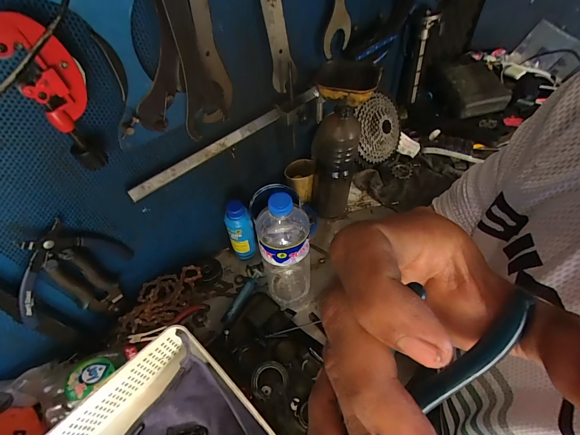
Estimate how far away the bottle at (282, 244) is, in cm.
49.4
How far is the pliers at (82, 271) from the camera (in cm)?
41.3
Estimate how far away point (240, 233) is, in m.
0.581
